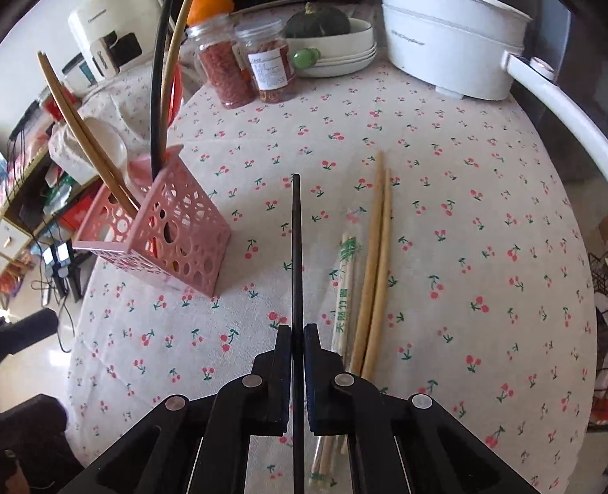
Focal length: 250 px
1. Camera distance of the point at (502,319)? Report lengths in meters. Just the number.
0.142
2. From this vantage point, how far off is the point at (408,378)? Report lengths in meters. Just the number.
0.140
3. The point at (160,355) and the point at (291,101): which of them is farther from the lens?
point at (291,101)
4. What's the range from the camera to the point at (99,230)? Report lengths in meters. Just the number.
0.138
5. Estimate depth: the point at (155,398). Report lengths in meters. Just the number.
0.157
